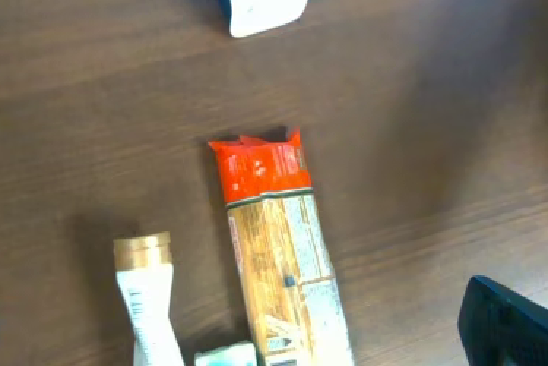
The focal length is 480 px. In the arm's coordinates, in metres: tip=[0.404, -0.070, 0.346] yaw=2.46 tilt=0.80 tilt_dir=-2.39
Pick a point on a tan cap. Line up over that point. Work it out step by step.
Tan cap: at (143, 252)
Where the gripper would land: (174, 302)
Offset right in the image ≈ -0.027 m
Offset up in the image ≈ 0.038 m
Image right, in the arm's axes = (cos(yaw), sin(yaw)) = (cos(2.46), sin(2.46)) = (-0.777, 0.630)
Image up, in the arm's axes = (-sin(yaw), cos(yaw)) = (-0.630, -0.777)
Move = offset right × image right + offset up × image up = -0.027 × (-0.777, 0.630) + 0.038 × (-0.630, -0.777) = (-0.003, -0.047) m
Goal = tip + move = (0.404, -0.070) + (-0.003, -0.047) = (0.401, -0.117) m
Distance to move = √((-0.003)² + (-0.047)²) = 0.047 m
Lined up to begin with (within 0.02 m)? 0.047 ≥ 0.02, so no
